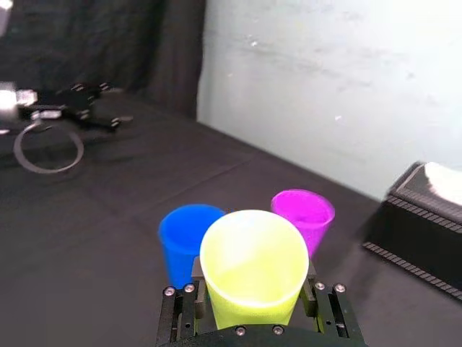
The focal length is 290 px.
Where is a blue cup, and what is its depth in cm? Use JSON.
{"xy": [188, 237], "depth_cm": 29.6}
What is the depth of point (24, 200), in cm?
38.6
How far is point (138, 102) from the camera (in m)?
0.821
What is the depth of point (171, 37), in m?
0.902
